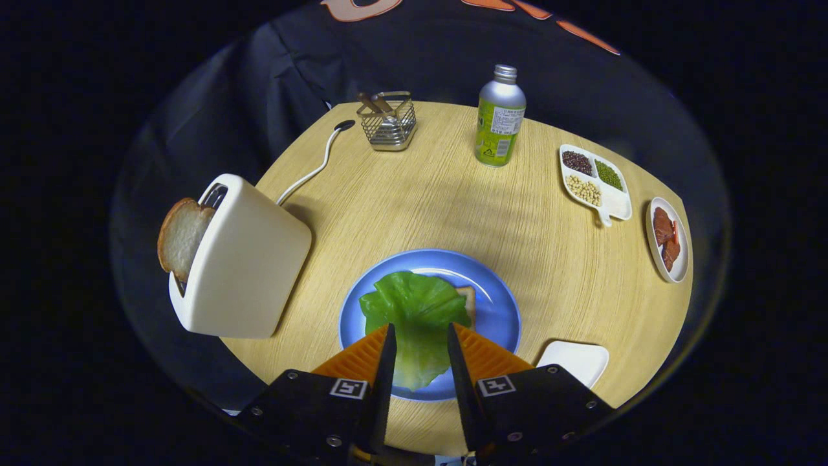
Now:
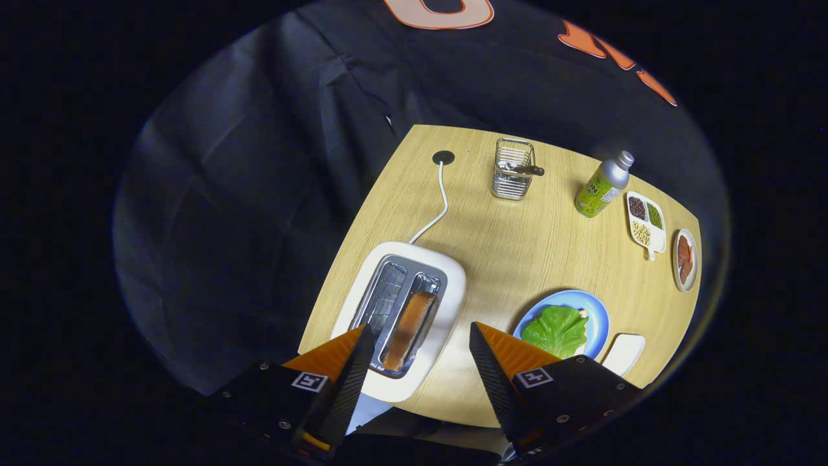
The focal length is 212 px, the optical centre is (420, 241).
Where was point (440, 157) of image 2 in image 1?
[342, 126]
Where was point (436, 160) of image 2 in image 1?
[336, 129]
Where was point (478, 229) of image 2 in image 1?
[345, 183]
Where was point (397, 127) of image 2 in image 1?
hidden
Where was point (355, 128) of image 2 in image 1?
[295, 113]
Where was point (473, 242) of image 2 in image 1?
[336, 195]
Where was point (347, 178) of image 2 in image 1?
hidden
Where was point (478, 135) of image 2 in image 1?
hidden
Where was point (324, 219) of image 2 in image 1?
hidden
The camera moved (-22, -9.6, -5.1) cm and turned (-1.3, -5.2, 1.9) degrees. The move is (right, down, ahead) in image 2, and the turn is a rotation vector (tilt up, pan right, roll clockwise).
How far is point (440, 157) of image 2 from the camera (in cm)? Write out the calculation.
Match in image 1: (342, 126)
Lens distortion: too large to triangulate
Depth by eye ≈ 50.1 cm
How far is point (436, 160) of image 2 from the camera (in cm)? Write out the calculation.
Match in image 1: (336, 129)
Lens distortion: too large to triangulate
Depth by eye ≈ 50.0 cm
